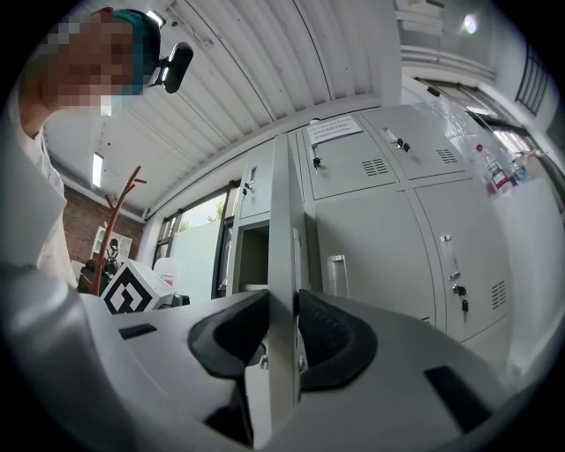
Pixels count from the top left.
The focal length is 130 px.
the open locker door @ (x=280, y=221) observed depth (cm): 11.8
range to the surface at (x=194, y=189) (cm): 202.2
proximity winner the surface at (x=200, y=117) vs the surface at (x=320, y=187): surface at (x=320, y=187)
